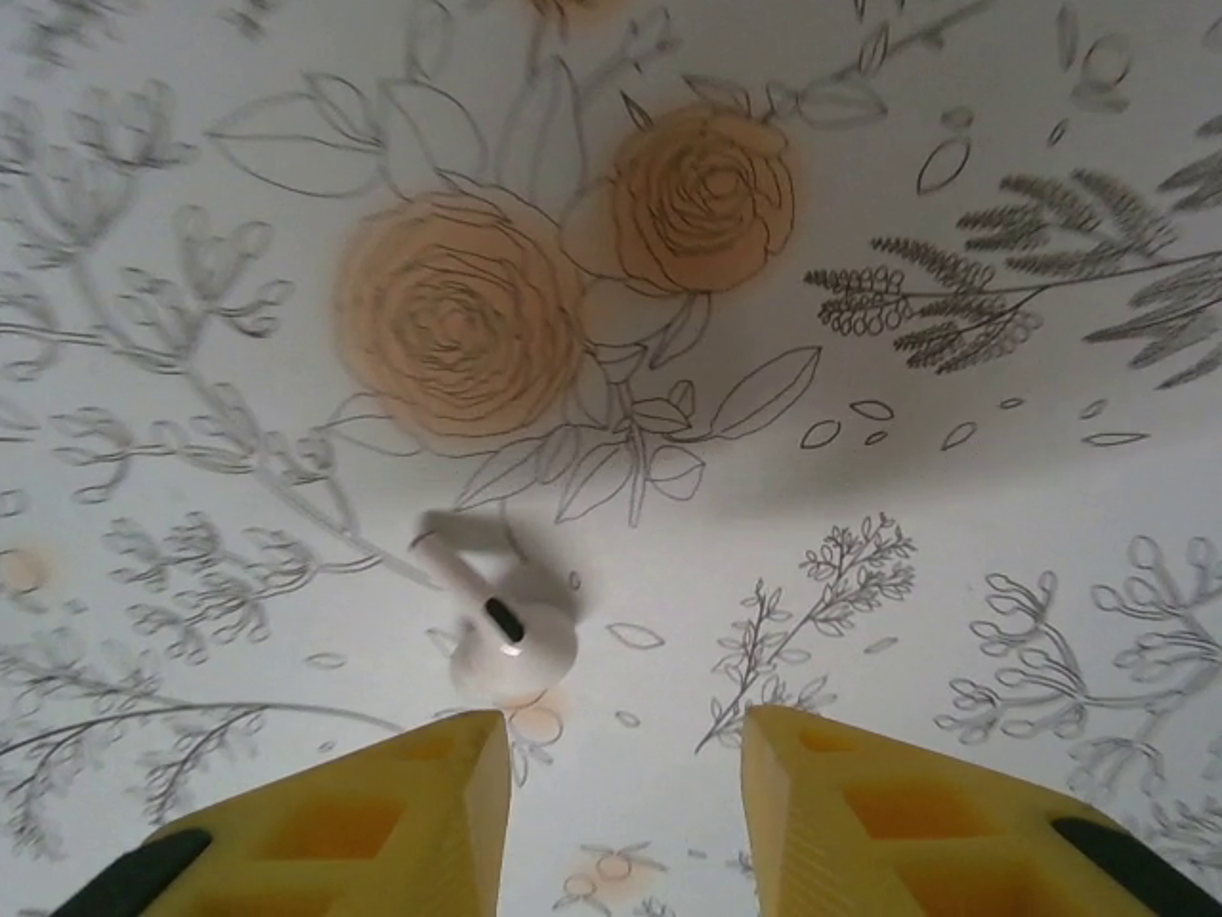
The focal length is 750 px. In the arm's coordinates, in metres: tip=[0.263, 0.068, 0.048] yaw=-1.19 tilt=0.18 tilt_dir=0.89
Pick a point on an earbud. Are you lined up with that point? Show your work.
Earbud: pixel (516, 650)
Spot straight below the gripper: (640, 602)
Gap right in the image ≈ -0.021 m
Gap up in the image ≈ -0.006 m
Image right, in the arm's axes = (cos(yaw), sin(yaw)) = (cos(-1.19), sin(-1.19)) = (0.372, -0.928)
Image up, in the arm's axes = (-sin(yaw), cos(yaw)) = (0.928, 0.372)
Move = gap right × image right + gap up × image up = -0.021 × (0.372, -0.928) + (-0.006) × (0.928, 0.372) = (-0.013, 0.017) m
Target = tip + move = (0.263, 0.068) + (-0.013, 0.017) = (0.250, 0.085) m
Length of the move = √((-0.013)² + 0.017²) = 0.021 m
Lined up (within 0.02 m)? 0.021 ≥ 0.02, so no
